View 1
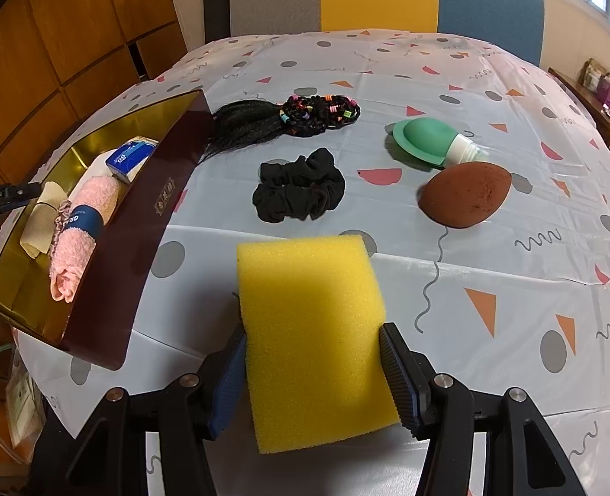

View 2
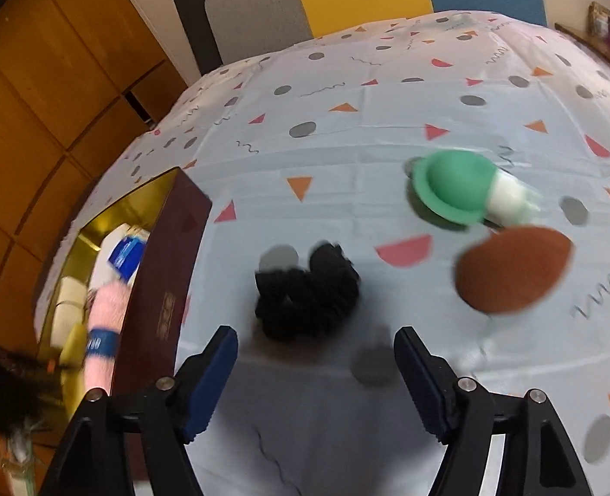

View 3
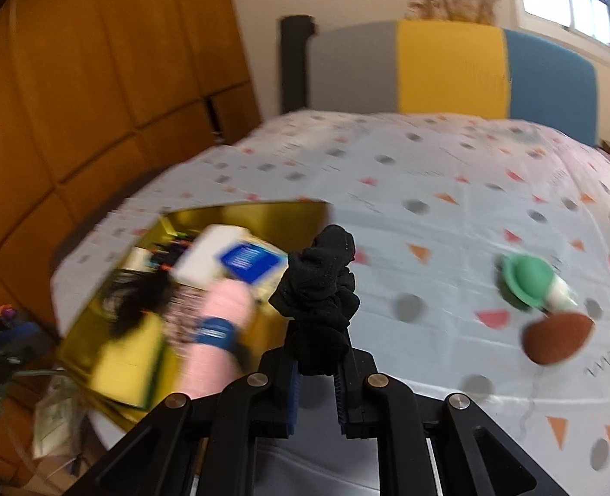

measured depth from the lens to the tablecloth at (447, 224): 31 cm
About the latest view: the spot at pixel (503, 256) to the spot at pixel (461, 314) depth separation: 4 cm
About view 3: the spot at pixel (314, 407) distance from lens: 18 cm
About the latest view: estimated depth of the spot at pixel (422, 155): 48 cm
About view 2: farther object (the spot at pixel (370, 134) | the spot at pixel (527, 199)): The spot at pixel (370, 134)
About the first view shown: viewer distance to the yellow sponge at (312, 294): 12 cm
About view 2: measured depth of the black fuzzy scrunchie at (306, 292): 14 cm
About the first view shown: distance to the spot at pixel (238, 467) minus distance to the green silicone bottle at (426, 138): -10 cm
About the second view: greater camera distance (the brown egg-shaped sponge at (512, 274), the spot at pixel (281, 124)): The spot at pixel (281, 124)
